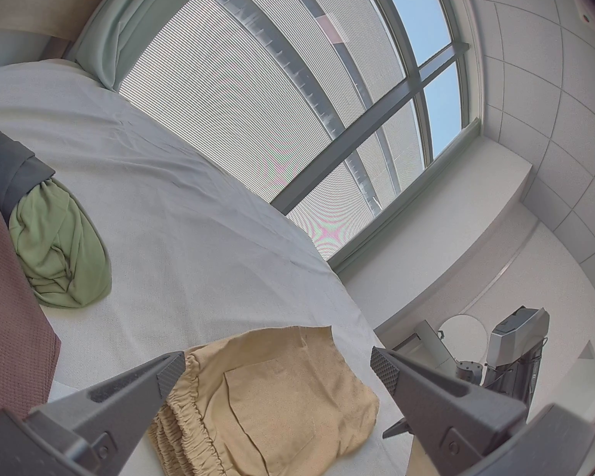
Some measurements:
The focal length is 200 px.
Estimate the distance from the camera to the spot at pixel column 435, row 341. Give it in cm. Digits only. -> 178.6
closest to cam between the spot at pixel column 331, row 281 and the spot at pixel column 370, row 421? -> spot at pixel column 370, row 421
Check whether the distance from the camera to the spot at pixel column 383, row 148 exceeds 300 centimeters. Write 1 for yes and 0 for no. -> 0
